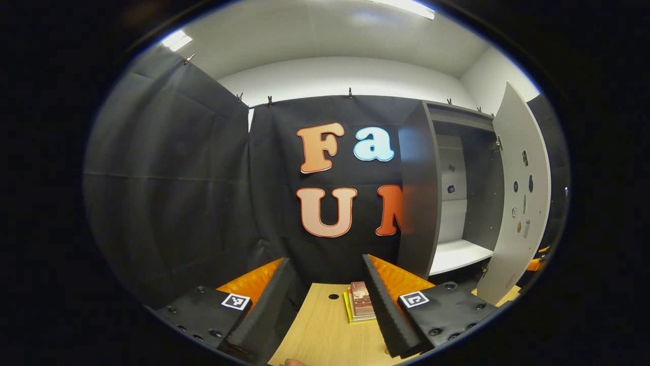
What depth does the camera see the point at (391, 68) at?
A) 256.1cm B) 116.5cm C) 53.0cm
B) 116.5cm
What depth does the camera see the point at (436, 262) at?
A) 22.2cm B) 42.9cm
B) 42.9cm
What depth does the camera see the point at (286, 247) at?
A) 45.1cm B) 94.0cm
B) 94.0cm
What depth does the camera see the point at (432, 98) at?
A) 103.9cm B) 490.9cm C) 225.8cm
A) 103.9cm
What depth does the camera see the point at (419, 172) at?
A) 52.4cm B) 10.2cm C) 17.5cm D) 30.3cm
A) 52.4cm
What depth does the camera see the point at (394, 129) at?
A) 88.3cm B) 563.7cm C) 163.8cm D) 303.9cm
A) 88.3cm
